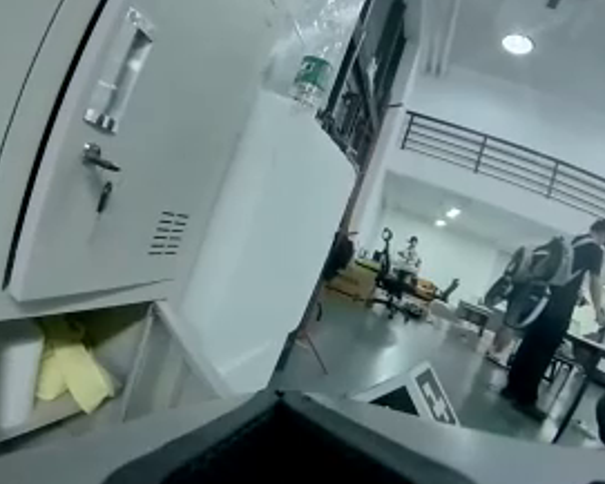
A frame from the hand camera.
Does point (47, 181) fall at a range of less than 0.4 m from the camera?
Yep.
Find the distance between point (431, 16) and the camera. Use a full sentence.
Point (431, 16) sits 4.51 m from the camera.
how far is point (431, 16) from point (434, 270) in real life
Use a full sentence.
The real-world distance between point (434, 270) and point (431, 16) is approximately 3.97 m.
